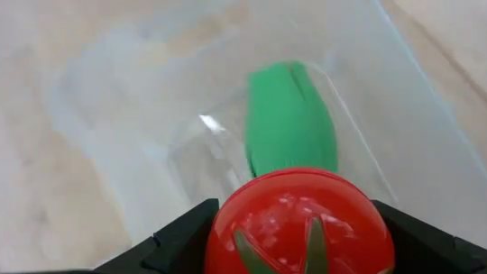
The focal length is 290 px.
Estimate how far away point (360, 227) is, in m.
0.07
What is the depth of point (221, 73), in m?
0.20
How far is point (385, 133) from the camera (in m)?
0.18
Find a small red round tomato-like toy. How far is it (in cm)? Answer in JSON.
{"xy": [299, 260], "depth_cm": 6.6}
